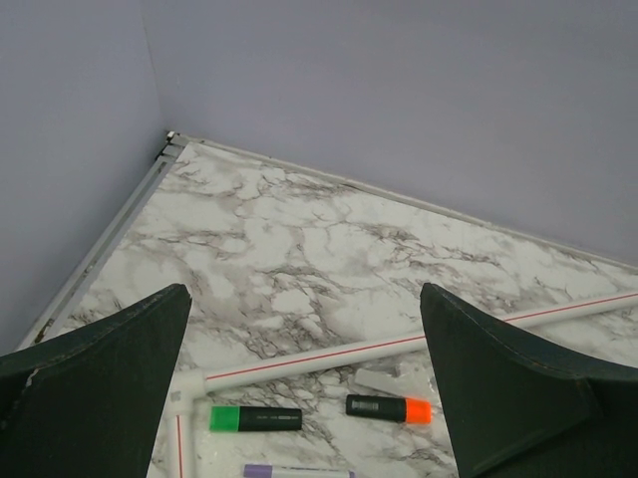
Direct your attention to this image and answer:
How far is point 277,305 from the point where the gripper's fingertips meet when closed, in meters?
0.405

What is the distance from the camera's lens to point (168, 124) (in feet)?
2.348

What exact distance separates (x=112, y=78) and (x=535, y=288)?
2.351 ft

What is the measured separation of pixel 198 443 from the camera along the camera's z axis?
42.9 cm

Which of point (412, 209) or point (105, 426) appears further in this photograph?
point (412, 209)

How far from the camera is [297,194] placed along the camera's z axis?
0.668 metres

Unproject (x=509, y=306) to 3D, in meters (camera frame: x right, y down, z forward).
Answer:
(0.294, 0.098, 0.608)

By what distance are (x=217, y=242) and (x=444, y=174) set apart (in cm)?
38.6

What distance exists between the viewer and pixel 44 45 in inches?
16.23

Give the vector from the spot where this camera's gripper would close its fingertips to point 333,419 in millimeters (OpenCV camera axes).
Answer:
(20, 194, 321)

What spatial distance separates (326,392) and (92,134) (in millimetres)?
465

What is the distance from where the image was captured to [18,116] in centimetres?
40.3

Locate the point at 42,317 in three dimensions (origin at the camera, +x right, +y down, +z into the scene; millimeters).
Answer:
(-368, 96, 507)

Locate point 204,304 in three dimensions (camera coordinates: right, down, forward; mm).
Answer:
(-159, 82, 528)

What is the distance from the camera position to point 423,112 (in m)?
0.575

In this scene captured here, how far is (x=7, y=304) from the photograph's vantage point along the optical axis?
0.457 meters

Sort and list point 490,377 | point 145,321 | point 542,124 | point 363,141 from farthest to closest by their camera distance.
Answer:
1. point 363,141
2. point 542,124
3. point 145,321
4. point 490,377

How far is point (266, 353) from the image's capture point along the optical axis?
504 mm

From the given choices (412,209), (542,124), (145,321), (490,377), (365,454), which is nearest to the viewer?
(490,377)

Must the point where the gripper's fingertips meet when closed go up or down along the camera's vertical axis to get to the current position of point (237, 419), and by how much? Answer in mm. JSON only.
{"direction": "down", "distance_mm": 180}

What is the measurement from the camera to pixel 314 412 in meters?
0.471

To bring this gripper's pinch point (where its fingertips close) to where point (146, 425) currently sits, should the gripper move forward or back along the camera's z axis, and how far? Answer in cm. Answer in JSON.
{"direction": "back", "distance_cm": 3.6}

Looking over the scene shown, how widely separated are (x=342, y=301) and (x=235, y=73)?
1.260ft

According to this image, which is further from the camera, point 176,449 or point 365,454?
point 365,454

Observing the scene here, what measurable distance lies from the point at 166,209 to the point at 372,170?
34.8 centimetres

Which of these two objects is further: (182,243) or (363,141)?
(363,141)

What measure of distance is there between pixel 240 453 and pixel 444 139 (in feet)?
1.686
